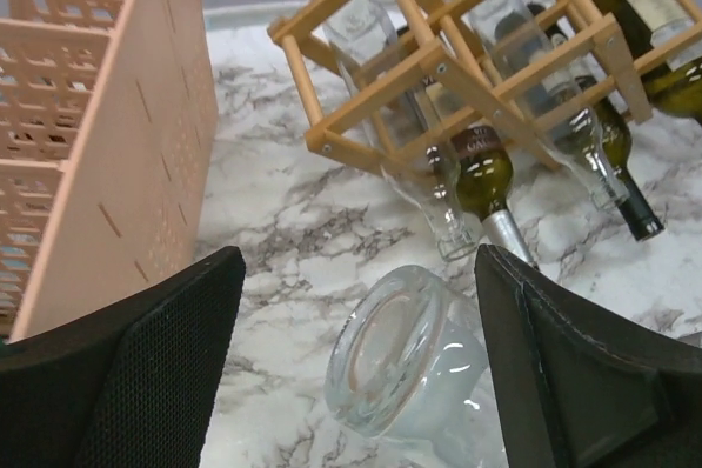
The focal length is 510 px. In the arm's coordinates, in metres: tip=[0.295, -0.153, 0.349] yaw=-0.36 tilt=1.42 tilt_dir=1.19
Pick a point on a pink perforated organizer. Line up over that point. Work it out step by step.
Pink perforated organizer: at (47, 106)
Where the gripper would land: (303, 417)
Gap right in the image ≈ -0.175 m
Gap up in the image ≈ 0.141 m
Image right, in the arm's axes = (cos(yaw), sin(yaw)) = (cos(-0.36), sin(-0.36)) = (0.936, -0.352)
Image up, in the arm's axes = (-sin(yaw), cos(yaw)) = (0.352, 0.936)
Move = gap right × image right + gap up × image up = -0.175 × (0.936, -0.352) + 0.141 × (0.352, 0.936) = (-0.114, 0.194) m
New position = tip + move = (0.295, -0.153) + (-0.114, 0.194) = (0.181, 0.041) m
Length of the move = √((-0.114)² + 0.194²) = 0.225 m
Lined up before the move (within 0.02 m)? 0.225 ≥ 0.02, so no
